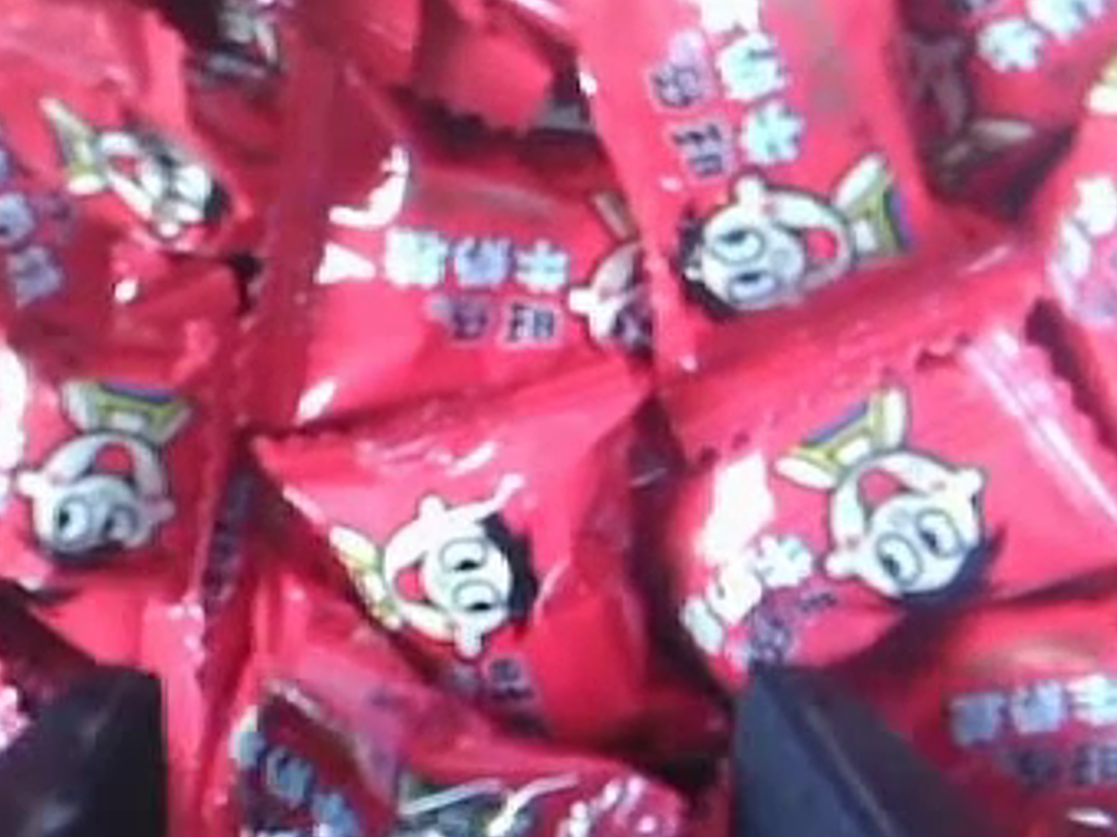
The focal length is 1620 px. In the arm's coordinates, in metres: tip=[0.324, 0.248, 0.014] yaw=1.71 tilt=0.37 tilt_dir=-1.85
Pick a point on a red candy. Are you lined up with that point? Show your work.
Red candy: at (746, 100)
Spot straight below the gripper: (465, 760)
Error right in the image ≈ 0.017 m
Error up in the image ≈ 0.050 m
Image right, in the arm's axes = (cos(yaw), sin(yaw)) = (cos(1.71), sin(1.71)) = (-0.139, 0.990)
Image up, in the arm's axes = (-sin(yaw), cos(yaw)) = (-0.990, -0.139)
Move = error right × image right + error up × image up = 0.017 × (-0.139, 0.990) + 0.050 × (-0.990, -0.139) = (-0.052, 0.010) m
Goal = tip + move = (0.324, 0.248) + (-0.052, 0.010) = (0.272, 0.258) m
Length of the move = √((-0.052)² + 0.010²) = 0.053 m
Lined up (within 0.02 m)? 0.053 ≥ 0.02, so no
